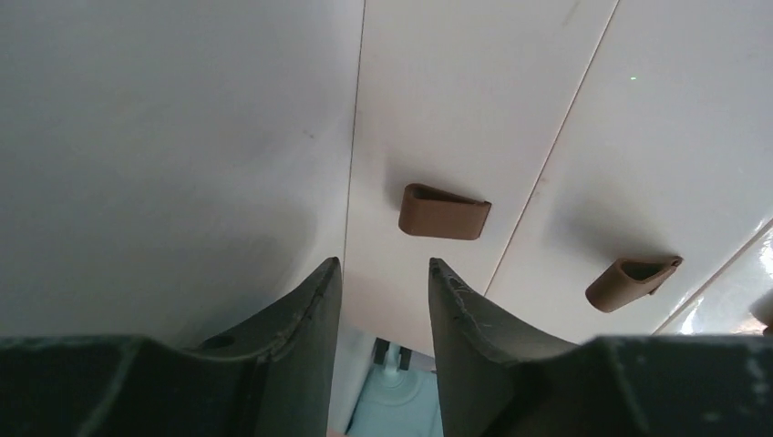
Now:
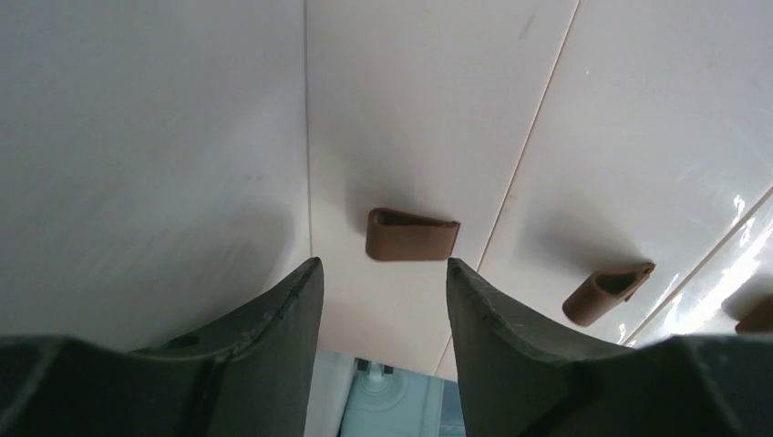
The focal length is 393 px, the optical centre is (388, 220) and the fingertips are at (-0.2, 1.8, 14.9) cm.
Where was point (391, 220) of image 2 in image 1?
[427, 195]
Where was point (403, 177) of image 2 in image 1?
[440, 157]
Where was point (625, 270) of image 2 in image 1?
[652, 261]
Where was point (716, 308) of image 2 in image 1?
[743, 310]
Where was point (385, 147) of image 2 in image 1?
[425, 124]
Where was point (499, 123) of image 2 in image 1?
[535, 107]
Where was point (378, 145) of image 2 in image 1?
[420, 122]
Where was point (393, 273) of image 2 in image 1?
[423, 249]
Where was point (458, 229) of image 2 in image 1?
[490, 209]
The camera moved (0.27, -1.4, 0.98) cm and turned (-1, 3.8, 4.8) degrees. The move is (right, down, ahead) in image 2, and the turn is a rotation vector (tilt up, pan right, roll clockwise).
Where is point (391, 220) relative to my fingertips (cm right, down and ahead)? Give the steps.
Same point in image 1: (427, 195)
Lens distortion: small
Corrected for the turn = (427, 195) rotated by (1, -3.8, -4.8) degrees = (398, 186)
Parallax in y = 186 - 220 = -34 px
Pixels from centre = 186 - 220 = -34 px
Depth = (focal length · move down - pixels from centre · move ahead) / parallax = (393 · (-1.4) - (-34) · 0.98) / (-34) = (-550.2 - (-33.32)) / (-34) = -516.88 / (-34) = 15.2 cm
Right of the camera = (x - centre x) · depth / focal length = (391 - 388) · 15.2 / 393 = 0.1 cm
Down from the camera = (y - centre y) · depth / focal length = (220 - 220) · 15.2 / 393 = 0.0 cm
From the fingertips = (right, down, depth) - fingertips = (0.1, 0.0, 15.2) - (-0.2, 1.8, 14.9) = (0.3, -1.8, 0.3) cm
Would closing now pinch that exact spot? no
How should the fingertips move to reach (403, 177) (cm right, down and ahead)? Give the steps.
Same point in image 1: (440, 157)
Lens distortion: small
Corrected for the turn = (440, 157) rotated by (1, -3.8, -4.8) degrees = (408, 147)
Parallax in y = 147 - 177 = -30 px
Pixels from centre = 147 - 220 = -73 px
Depth = (focal length · move down - pixels from centre · move ahead) / parallax = (393 · (-1.4) - (-73) · 0.98) / (-30) = (-550.2 - (-71.54)) / (-30) = -478.66 / (-30) = 16.0 cm
Right of the camera = (x - centre x) · depth / focal length = (403 - 388) · 16.0 / 393 = 0.6 cm
Down from the camera = (y - centre y) · depth / focal length = (177 - 220) · 16.0 / 393 = -1.8 cm
From the fingertips = (right, down, depth) - fingertips = (0.6, -1.8, 16.0) - (-0.2, 1.8, 14.9) = (0.8, -3.6, 1.1) cm
Would closing now pinch that exact spot? no
